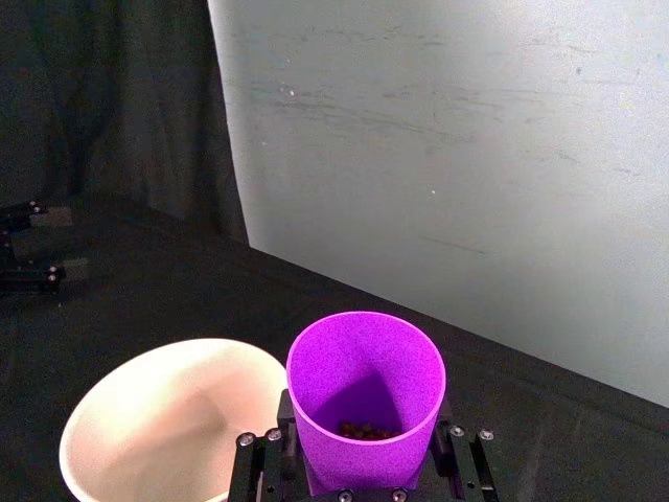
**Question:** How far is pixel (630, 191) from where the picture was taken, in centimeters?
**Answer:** 55.3 centimeters.

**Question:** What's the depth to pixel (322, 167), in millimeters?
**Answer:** 842 millimeters.

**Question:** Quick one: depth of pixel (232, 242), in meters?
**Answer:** 0.615 meters.

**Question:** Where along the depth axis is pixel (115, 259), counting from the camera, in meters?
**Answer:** 0.566 meters.

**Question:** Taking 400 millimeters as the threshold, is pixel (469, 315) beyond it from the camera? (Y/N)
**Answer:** Y.

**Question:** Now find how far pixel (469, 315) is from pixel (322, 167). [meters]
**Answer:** 0.409 meters.

